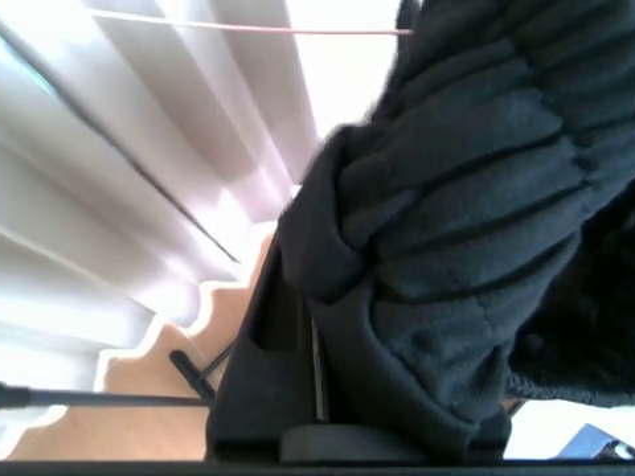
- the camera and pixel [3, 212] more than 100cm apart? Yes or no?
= No.
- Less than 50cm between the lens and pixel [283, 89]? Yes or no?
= No.
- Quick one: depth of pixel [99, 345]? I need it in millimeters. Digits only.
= 1112
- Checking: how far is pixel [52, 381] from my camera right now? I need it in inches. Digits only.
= 41.9
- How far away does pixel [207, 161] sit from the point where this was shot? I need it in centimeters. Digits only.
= 90.1
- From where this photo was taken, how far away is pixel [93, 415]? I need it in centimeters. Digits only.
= 125.4
